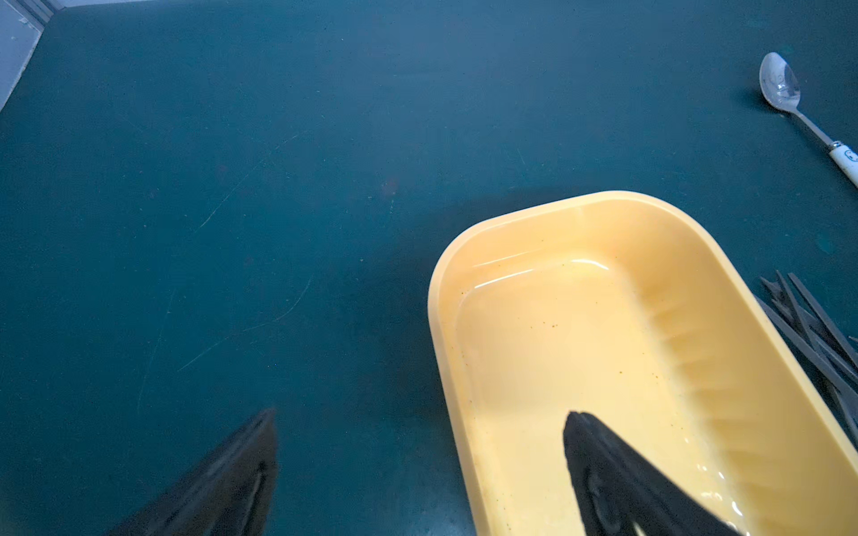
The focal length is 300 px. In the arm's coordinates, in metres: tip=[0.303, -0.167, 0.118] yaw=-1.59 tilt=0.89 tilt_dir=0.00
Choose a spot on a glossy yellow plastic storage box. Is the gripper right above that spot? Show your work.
Glossy yellow plastic storage box: at (594, 309)
Where the gripper would land: (431, 419)
Error right in the picture ≈ 0.119 m
Error up in the picture ≈ 0.065 m
Picture right, in the arm's axes = (cos(yaw), sin(yaw)) = (cos(-1.59), sin(-1.59)) = (-0.019, -1.000)
Picture up, in the arm's axes = (-sin(yaw), cos(yaw)) = (1.000, -0.019)
Move = error right * picture right + error up * picture up = 0.119 * (-0.019, -1.000) + 0.065 * (1.000, -0.019) = (0.063, -0.120) m
Target = tip + move = (0.303, -0.167) + (0.063, -0.120) = (0.366, -0.287) m
Distance to move = sqrt(0.063^2 + (-0.120)^2) = 0.136 m
Lined up (within 0.02 m)? 0.136 >= 0.02, so no
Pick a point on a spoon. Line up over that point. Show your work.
Spoon: at (779, 84)
Where the gripper would land: (431, 419)
Error right in the picture ≈ 0.328 m
Error up in the picture ≈ 0.259 m
Picture right, in the arm's axes = (cos(yaw), sin(yaw)) = (cos(-1.59), sin(-1.59)) = (-0.019, -1.000)
Picture up, in the arm's axes = (-sin(yaw), cos(yaw)) = (1.000, -0.019)
Move = error right * picture right + error up * picture up = 0.328 * (-0.019, -1.000) + 0.259 * (1.000, -0.019) = (0.253, -0.333) m
Target = tip + move = (0.303, -0.167) + (0.253, -0.333) = (0.556, -0.500) m
Distance to move = sqrt(0.253^2 + (-0.333)^2) = 0.418 m
Lined up to begin with (within 0.02 m)? 0.418 >= 0.02, so no
